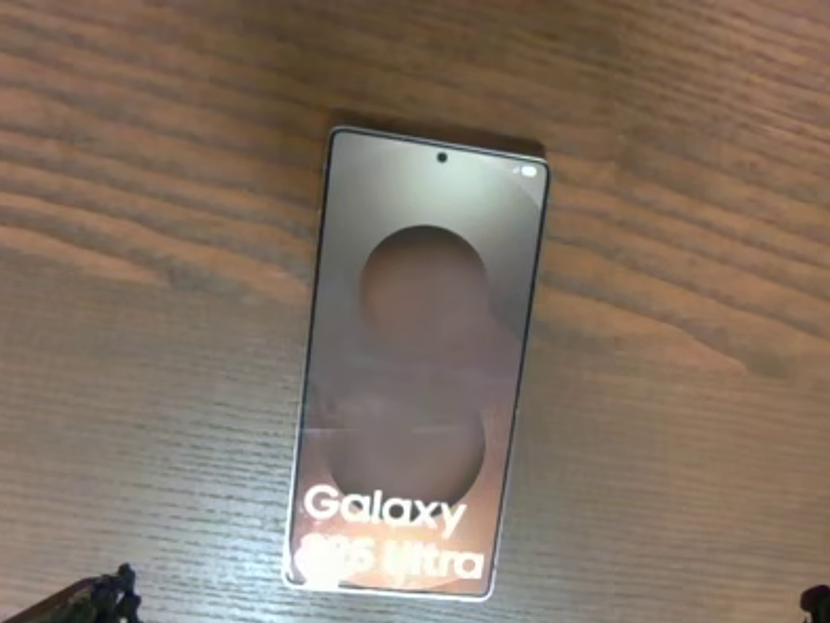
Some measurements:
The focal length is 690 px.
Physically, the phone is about 16 cm in length.
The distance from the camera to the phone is 23 cm.
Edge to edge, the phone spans 7 cm.
